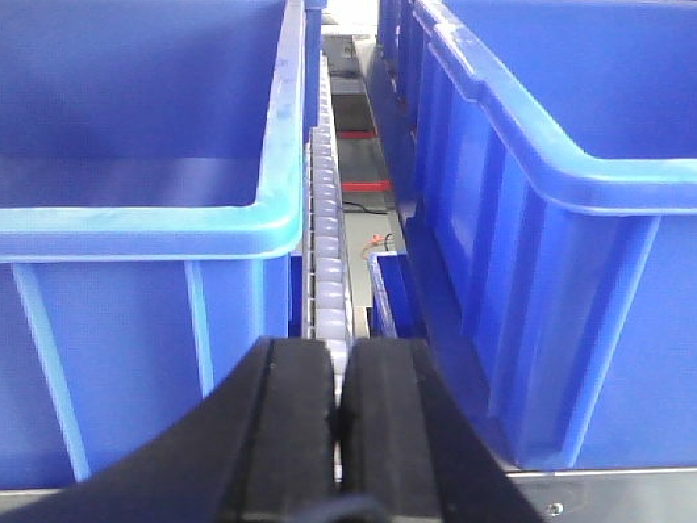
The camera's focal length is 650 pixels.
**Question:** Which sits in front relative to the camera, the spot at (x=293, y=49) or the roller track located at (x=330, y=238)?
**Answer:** the spot at (x=293, y=49)

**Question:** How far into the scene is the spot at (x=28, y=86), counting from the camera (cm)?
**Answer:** 62.7 cm

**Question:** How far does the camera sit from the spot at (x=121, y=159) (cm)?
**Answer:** 66.9 cm

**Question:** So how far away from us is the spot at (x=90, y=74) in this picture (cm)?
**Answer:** 62.4 cm

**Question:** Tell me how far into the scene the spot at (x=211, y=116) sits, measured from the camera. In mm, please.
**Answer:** 655 mm

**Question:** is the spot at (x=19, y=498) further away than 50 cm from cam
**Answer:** no

